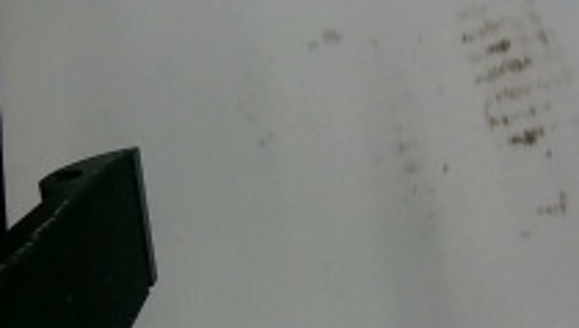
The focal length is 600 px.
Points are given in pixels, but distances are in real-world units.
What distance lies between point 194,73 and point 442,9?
0.404 ft

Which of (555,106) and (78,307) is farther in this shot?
(555,106)

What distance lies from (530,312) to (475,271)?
28 mm

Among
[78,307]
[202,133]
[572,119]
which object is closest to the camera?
[78,307]

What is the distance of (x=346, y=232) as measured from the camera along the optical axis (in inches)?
10.42

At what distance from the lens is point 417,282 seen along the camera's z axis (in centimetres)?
25.4

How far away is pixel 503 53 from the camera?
269 mm

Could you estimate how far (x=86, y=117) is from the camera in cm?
29.8

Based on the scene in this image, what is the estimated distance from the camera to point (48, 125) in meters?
0.30

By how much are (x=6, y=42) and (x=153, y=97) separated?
3.27 inches

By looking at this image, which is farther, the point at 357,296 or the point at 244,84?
the point at 244,84

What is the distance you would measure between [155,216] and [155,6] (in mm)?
105

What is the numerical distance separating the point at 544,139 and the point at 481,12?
0.07m

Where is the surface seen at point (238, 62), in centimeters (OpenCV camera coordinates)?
(-2.4, -4.9, 29.1)

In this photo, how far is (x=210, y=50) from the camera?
29.5cm

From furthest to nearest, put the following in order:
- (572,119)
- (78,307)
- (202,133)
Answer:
(202,133) > (572,119) > (78,307)

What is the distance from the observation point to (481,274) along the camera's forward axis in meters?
0.25

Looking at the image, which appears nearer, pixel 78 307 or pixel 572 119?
pixel 78 307

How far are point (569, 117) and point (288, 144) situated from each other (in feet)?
0.42

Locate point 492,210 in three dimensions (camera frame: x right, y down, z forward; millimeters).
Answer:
(89, 21, 255)

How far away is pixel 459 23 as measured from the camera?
0.28 m

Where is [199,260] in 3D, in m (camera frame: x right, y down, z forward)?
(-0.038, 0.042, 0.273)

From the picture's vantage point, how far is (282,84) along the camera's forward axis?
0.28 metres
